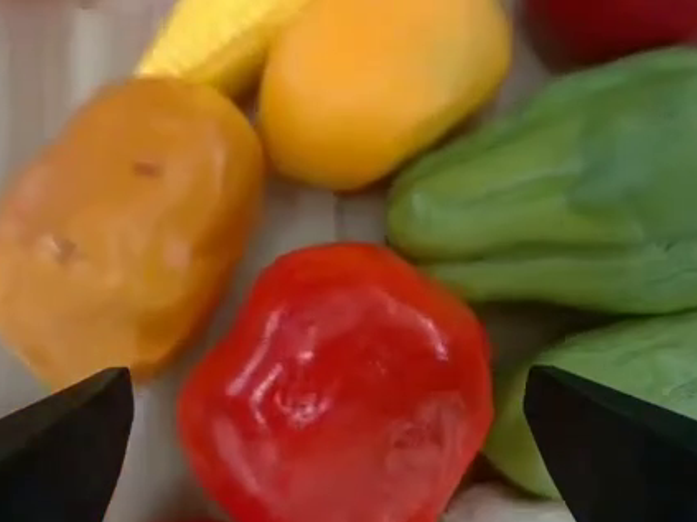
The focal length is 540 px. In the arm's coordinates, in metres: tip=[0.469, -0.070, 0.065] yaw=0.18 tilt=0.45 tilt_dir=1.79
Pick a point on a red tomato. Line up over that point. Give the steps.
Red tomato: pixel (333, 396)
Spot straight below the gripper: (327, 392)
Offset right in the picture ≈ 0.001 m
Offset up in the picture ≈ -0.001 m
Picture right, in the arm's axes = (cos(yaw), sin(yaw)) = (cos(0.18), sin(0.18)) = (0.984, 0.179)
Picture up, in the arm's axes = (-sin(yaw), cos(yaw)) = (-0.179, 0.984)
Move = offset right × picture right + offset up × picture up = 0.001 × (0.984, 0.179) + (-0.001) × (-0.179, 0.984) = (0.001, -0.001) m
Goal = tip + move = (0.469, -0.070) + (0.001, -0.001) = (0.470, -0.071) m
Distance to move = √(0.001² + (-0.001)²) = 0.001 m
Lined up already (within 0.02 m)? 0.001 < 0.02, so yes
